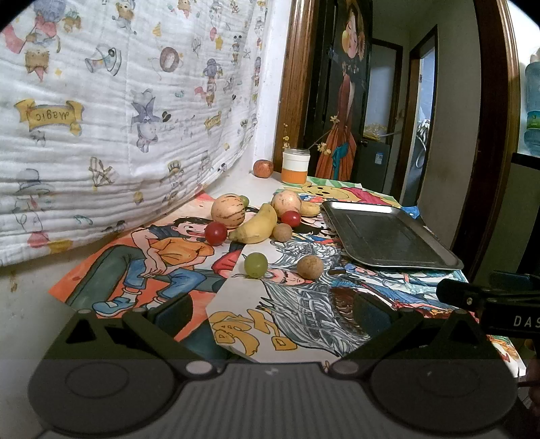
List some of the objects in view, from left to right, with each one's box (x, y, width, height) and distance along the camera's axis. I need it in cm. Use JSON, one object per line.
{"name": "red grape", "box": [205, 221, 22, 26], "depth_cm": 31.3}
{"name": "striped pepino melon", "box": [211, 193, 34, 36], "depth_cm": 35.5}
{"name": "yellow banana", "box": [228, 203, 49, 41], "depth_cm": 33.9}
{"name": "green grape", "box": [244, 253, 24, 26], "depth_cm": 25.9}
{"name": "red apple", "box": [253, 160, 20, 18], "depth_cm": 77.3}
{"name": "brown longan fruit", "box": [272, 223, 21, 19], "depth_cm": 35.2}
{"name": "red grape", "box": [281, 210, 20, 18], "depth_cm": 41.1}
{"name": "white and orange jar", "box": [281, 149, 29, 35], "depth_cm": 72.2}
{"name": "brown longan fruit", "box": [297, 255, 27, 25], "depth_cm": 26.6}
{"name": "yellow banana", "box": [300, 201, 20, 16], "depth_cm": 46.4}
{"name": "metal baking tray", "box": [322, 201, 141, 69], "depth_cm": 42.7}

